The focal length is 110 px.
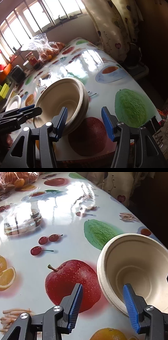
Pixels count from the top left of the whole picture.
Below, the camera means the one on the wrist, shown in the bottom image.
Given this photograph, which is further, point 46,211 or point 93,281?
point 46,211

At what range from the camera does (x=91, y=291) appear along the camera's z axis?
166 millimetres

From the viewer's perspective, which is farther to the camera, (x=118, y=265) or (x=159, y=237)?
(x=159, y=237)

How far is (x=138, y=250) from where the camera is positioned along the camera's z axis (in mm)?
167

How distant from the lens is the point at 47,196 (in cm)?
29.8

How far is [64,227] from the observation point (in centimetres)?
23.2

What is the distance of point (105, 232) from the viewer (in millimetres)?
242

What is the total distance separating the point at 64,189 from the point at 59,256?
0.26 meters

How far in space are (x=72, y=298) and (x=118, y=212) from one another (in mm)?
278

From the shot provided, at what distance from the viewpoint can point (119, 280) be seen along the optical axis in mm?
166

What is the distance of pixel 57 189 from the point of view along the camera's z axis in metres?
0.33

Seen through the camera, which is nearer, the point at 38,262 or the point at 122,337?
the point at 122,337

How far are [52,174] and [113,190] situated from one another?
304mm

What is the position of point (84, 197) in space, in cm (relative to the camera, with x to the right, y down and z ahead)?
(-0.3, -17.3, 31.2)

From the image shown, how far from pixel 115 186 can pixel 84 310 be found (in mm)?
551

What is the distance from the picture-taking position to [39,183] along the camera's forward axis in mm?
352

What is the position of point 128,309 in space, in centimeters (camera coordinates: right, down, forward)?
(3.7, 4.7, 8.6)

